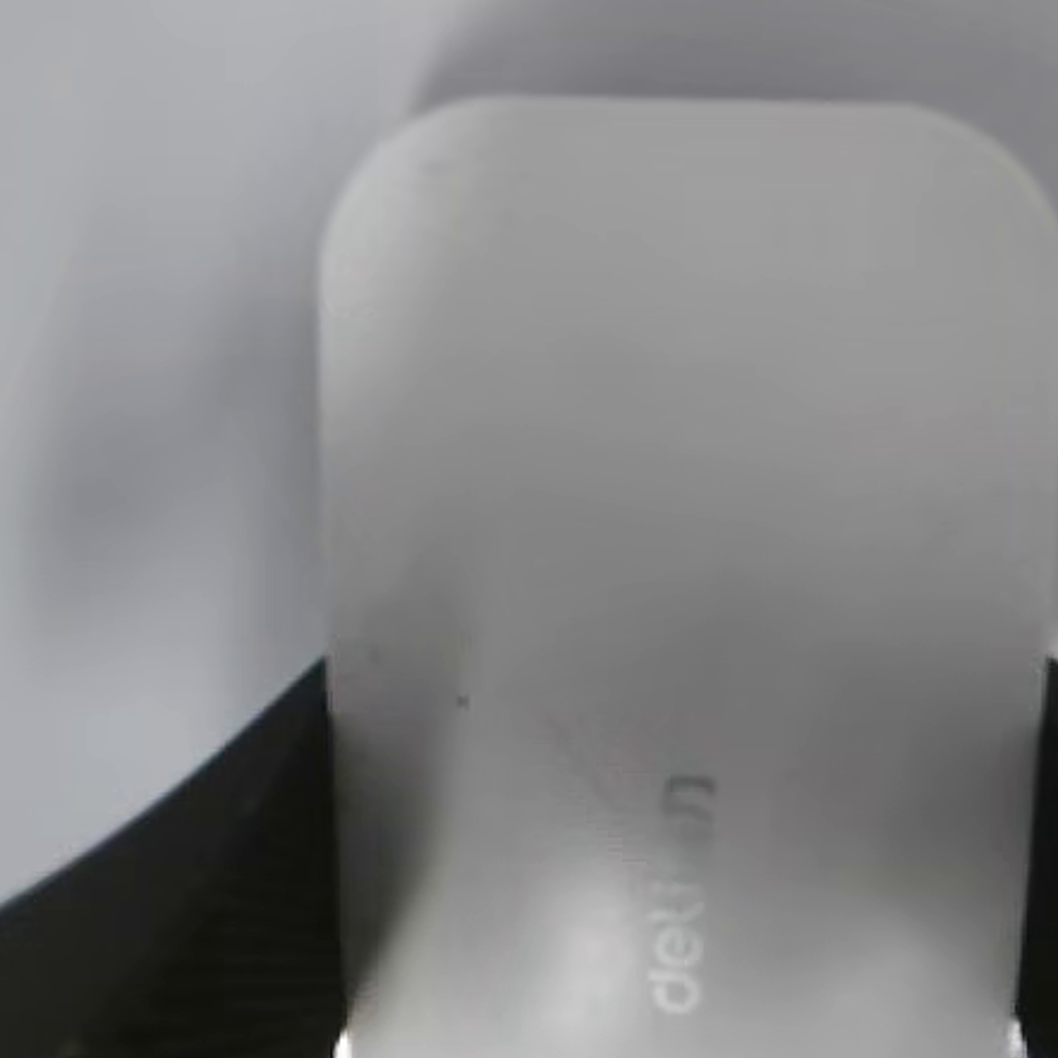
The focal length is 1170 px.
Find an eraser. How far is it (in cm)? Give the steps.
Position in the image: (685, 594)
Edge pixels: (329, 596), (1052, 596)
Size in pixels = 1052 - 329 = 723 px
Physical size: about 6.2 cm
Distance from the camera = focal length * physical size / size in pixels = 1170 * 6.2 / 723 = 10.0 cm
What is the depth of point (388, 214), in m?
0.10
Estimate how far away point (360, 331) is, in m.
0.10
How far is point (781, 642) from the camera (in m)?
0.10
